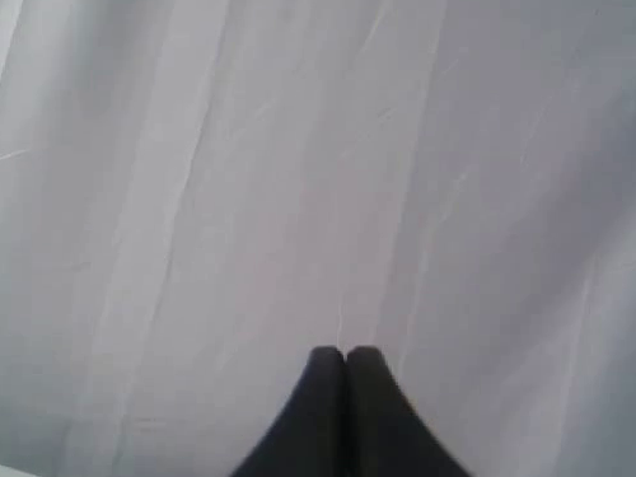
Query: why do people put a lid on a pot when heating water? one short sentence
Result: A lid traps heat and steam, so the water boils sooner.
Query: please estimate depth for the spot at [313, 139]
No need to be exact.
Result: roughly 78 centimeters
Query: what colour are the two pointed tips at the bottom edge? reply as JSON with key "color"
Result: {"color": "black"}
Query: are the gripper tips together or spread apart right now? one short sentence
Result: The gripper tips are together.
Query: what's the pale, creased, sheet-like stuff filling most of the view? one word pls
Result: Fabric
